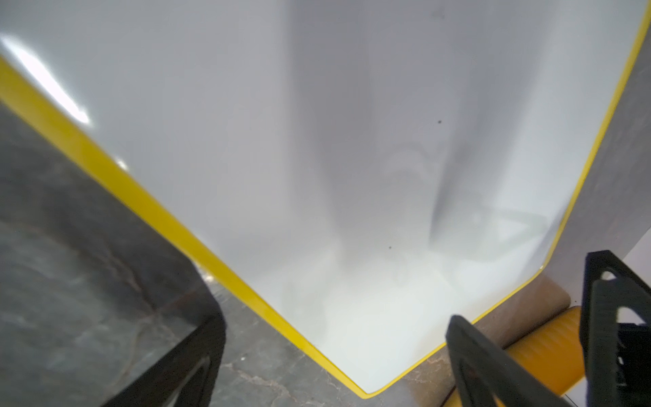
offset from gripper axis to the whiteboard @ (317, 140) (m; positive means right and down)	-0.004, -0.071
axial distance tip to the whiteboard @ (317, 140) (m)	0.012
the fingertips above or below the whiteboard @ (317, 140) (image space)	below
